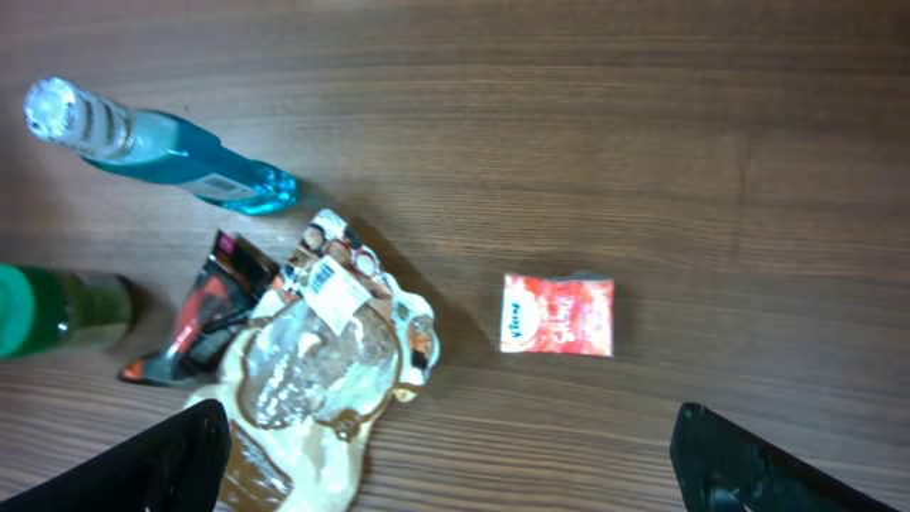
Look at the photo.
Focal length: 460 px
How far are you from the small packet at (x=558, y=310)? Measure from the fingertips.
approximately 8.6 inches

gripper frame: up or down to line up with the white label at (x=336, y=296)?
down

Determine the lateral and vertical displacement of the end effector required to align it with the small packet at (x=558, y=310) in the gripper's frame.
2.7 inches right; 3.4 inches down

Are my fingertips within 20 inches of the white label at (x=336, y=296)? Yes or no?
yes

